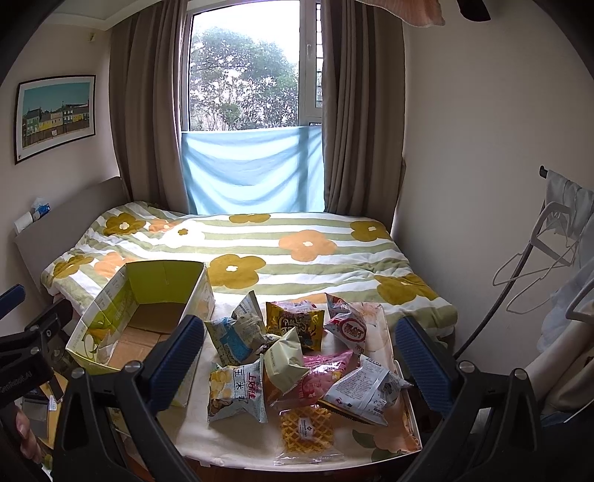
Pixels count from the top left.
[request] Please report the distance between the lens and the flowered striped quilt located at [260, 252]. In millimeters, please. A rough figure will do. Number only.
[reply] 1086
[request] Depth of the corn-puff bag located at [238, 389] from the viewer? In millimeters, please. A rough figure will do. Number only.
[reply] 288
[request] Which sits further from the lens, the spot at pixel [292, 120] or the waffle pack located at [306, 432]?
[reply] spot at pixel [292, 120]
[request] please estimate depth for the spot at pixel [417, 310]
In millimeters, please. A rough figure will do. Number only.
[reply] 659
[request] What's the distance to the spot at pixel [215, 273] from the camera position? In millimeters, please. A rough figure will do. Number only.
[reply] 928
